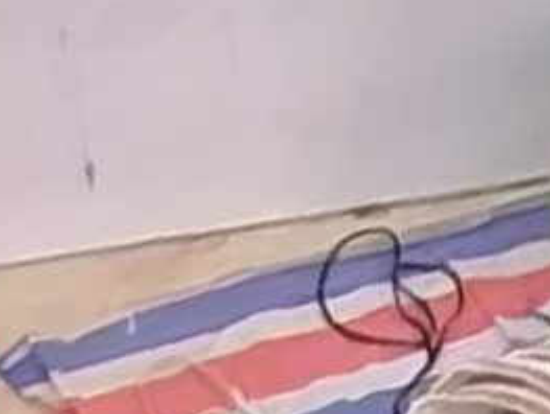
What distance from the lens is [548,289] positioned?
1471 mm

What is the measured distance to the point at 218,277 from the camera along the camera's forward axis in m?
1.640

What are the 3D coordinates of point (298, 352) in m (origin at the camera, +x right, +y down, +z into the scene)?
(0.024, 0.150, 1.452)

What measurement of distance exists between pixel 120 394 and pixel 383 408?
28.0 cm

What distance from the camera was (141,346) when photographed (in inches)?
60.80

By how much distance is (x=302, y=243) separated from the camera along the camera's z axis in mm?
1631

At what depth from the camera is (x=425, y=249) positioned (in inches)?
61.64

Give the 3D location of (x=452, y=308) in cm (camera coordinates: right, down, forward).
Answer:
(18.5, 10.6, 145.8)

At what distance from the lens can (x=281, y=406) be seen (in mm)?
1355

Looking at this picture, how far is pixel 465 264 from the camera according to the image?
5.150 feet

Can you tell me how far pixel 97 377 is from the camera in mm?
1468

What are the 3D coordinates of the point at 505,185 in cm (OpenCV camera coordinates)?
(27.4, -2.6, 167.2)

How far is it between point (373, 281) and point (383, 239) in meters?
0.049

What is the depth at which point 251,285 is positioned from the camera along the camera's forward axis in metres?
1.600
